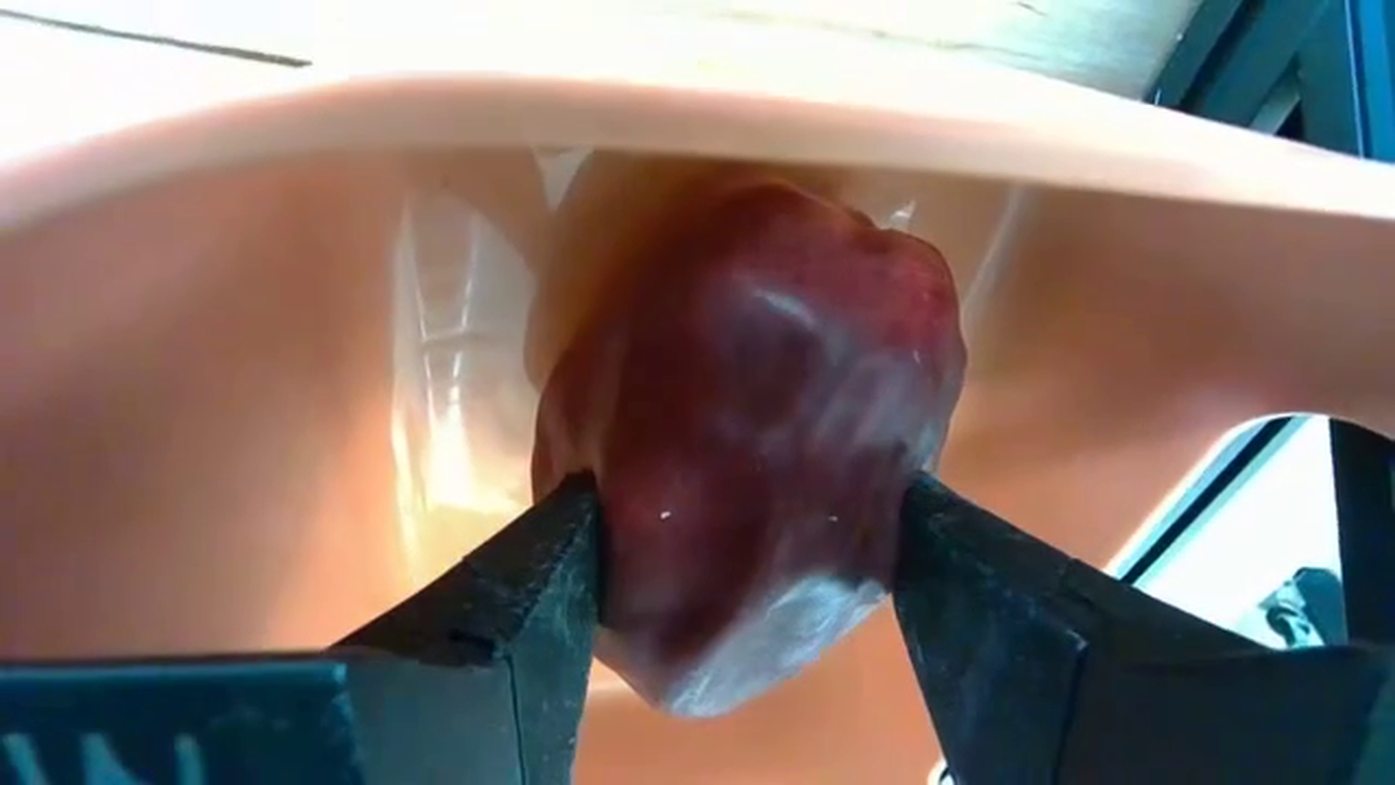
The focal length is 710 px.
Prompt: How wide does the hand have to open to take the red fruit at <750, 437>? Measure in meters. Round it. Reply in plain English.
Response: In reality, the red fruit at <750, 437> is 0.06 m wide.

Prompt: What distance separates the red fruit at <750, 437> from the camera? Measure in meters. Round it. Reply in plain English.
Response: From the viewpoint of this photo, the red fruit at <750, 437> is 0.09 m away.

